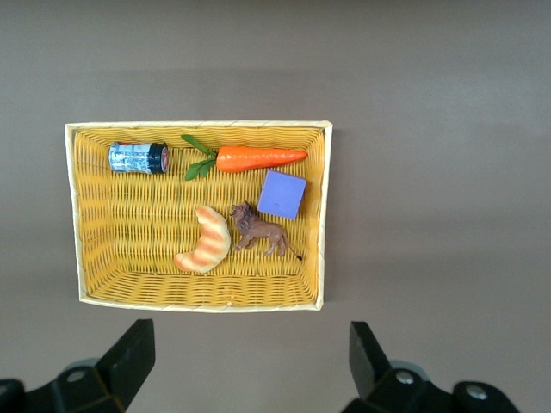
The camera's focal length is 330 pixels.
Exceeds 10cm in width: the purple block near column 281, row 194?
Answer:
No
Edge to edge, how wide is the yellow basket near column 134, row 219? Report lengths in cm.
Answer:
37.4cm
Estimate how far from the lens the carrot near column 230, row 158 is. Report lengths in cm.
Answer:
51.4cm
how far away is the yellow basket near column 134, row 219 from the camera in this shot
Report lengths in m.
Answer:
0.560m
